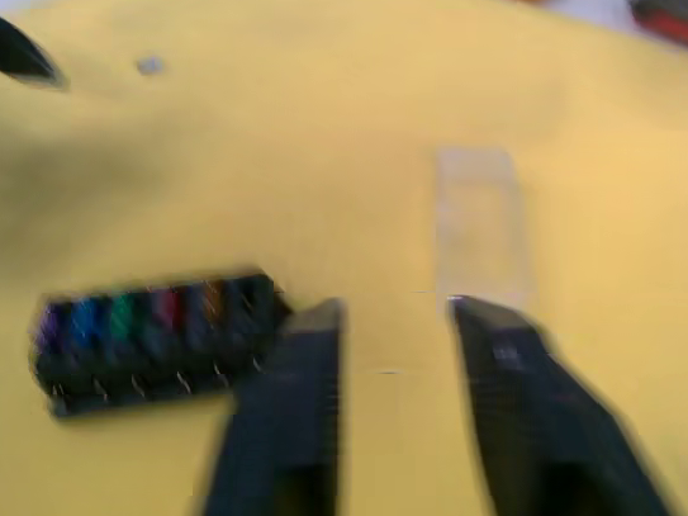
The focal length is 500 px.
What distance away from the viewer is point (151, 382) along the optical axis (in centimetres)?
19.1

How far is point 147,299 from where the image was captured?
0.632ft

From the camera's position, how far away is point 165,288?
0.196 meters

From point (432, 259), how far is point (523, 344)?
0.542 ft

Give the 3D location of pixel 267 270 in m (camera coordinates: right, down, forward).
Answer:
(-0.036, 0.006, 0.240)

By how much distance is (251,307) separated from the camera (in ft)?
0.623

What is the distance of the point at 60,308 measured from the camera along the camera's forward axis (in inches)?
7.57

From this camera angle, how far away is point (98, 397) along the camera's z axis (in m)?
0.193

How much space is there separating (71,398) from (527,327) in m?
0.183

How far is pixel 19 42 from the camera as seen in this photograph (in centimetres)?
24.9

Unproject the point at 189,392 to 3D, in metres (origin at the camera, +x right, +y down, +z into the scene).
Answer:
(-0.060, 0.052, 0.192)

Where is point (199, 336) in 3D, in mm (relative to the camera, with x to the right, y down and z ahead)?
(-53, 29, 183)

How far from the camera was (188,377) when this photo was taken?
0.625ft

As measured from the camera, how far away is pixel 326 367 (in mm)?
71

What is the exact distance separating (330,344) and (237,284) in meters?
0.126
